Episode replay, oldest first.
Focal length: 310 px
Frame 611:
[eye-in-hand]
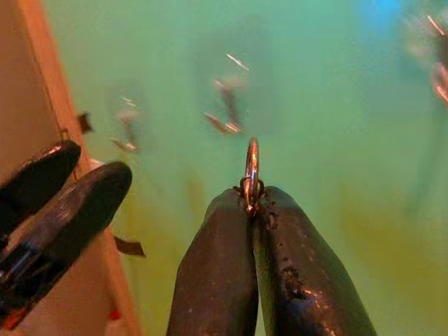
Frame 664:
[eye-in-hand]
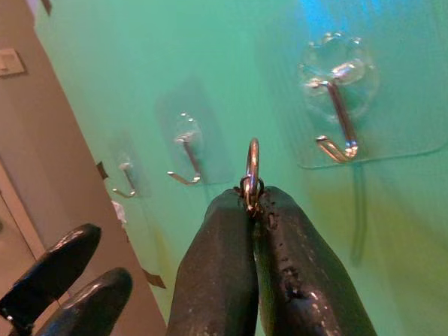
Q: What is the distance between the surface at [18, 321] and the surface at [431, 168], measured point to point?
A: Estimated: 26.2cm.
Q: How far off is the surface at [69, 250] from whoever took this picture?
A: Roughly 23.0cm from the viewpoint.
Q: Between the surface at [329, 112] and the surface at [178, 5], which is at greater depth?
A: It's the surface at [178, 5].
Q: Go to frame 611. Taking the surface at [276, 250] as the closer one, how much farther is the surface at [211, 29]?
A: The gap is 12.1cm.
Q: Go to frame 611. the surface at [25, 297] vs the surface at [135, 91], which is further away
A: Farther: the surface at [135, 91]
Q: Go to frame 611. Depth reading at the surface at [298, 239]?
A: Roughly 6.7cm from the viewpoint.
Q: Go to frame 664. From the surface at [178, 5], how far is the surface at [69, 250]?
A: 18.9cm or so.
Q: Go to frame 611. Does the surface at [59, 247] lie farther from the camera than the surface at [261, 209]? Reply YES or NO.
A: YES
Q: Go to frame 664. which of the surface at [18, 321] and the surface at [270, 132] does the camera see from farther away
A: It would be the surface at [18, 321].
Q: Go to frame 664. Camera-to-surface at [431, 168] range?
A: 10.8cm, roughly.
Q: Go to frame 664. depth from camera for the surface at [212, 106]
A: Somewhere near 18.3cm.
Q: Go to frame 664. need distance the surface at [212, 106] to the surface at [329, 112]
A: About 7.6cm.
